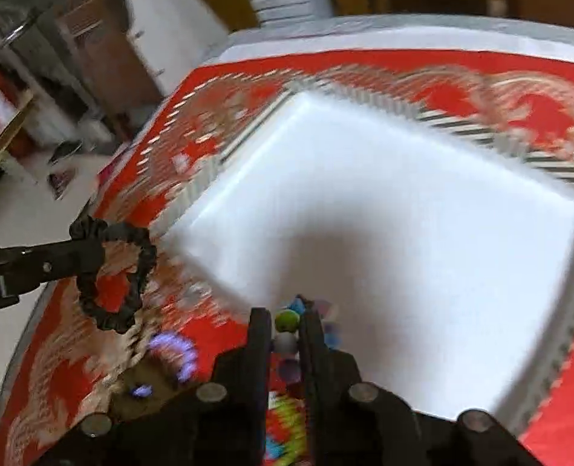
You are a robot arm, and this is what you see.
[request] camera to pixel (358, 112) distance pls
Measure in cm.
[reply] 35.9 centimeters
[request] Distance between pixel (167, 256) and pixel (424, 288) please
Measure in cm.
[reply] 23.7 centimeters
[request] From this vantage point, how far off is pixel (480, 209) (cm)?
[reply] 26.6 centimeters
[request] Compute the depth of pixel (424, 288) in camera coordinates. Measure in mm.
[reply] 252 millimeters
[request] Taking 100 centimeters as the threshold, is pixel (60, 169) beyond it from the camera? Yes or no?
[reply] yes
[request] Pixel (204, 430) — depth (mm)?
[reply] 70 millimeters
